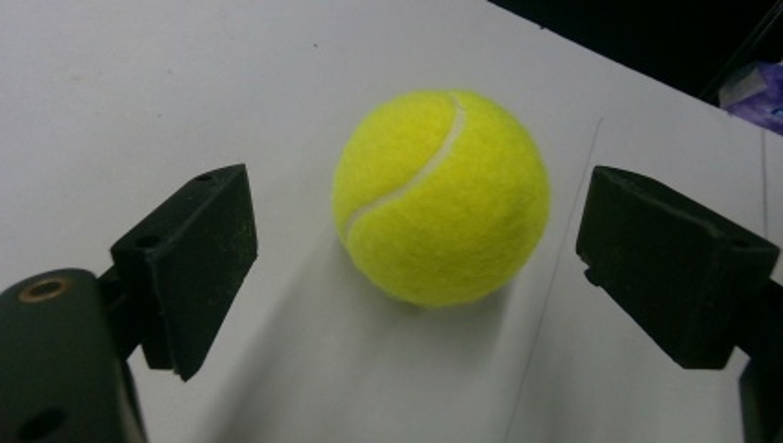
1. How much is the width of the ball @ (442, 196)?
I'd say 61 mm.
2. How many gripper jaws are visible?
There are two gripper jaws visible.
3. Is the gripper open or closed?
open
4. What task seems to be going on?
grasping a tennis ball
